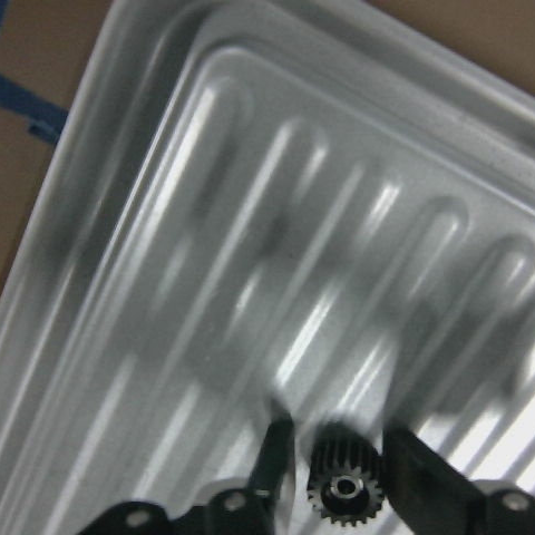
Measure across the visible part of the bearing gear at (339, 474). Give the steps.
True size ≈ 1.9 cm
Opposite edges: (310, 470), (380, 481)
Apparent size = √((380 - 310)² + (481 - 470)²) = 71 px
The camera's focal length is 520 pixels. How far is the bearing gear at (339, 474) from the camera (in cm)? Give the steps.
Distance = focal length × true size / apparent size = 520 × 1.9 / 71 = 13.9 cm
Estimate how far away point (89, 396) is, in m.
0.152
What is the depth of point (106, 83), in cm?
12.2
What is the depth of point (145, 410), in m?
0.152
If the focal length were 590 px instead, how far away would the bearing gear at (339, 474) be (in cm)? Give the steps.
Distance = focal length × true size / apparent size = 590 × 1.9 / 71 = 15.8 cm
